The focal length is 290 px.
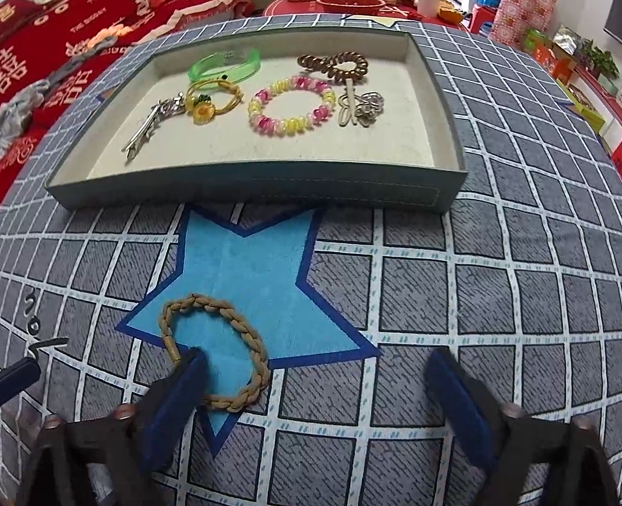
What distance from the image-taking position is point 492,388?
10.6 centimetres

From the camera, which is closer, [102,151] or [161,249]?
[161,249]

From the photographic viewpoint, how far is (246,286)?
0.458ft

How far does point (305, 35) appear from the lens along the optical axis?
234 millimetres

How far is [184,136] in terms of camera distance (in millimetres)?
198

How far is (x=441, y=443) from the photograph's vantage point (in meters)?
0.097

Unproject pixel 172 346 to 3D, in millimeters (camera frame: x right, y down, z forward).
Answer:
(-66, 43, 121)

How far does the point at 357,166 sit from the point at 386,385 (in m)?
0.098

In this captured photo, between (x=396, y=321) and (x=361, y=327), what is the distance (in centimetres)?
1.7

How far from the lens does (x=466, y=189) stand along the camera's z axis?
0.159m

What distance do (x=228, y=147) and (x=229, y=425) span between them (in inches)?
6.62

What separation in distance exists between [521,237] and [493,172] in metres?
0.051

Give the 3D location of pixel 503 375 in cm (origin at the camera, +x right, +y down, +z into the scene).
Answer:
(9.3, 5.7, 10.8)

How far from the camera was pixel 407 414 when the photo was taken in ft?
0.348

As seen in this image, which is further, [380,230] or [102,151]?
[102,151]

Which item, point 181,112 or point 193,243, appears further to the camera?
point 181,112

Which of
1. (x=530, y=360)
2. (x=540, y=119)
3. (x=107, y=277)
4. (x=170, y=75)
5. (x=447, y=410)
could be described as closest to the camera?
(x=447, y=410)

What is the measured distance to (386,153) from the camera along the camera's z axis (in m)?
0.175

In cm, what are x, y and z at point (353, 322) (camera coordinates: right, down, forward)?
(1.9, 3.2, 12.8)

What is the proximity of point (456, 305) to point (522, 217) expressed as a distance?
0.274ft

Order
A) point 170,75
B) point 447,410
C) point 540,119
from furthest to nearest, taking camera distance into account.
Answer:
point 170,75 > point 540,119 > point 447,410

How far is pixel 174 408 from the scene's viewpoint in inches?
2.87

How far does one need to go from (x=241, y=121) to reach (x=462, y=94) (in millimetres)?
197
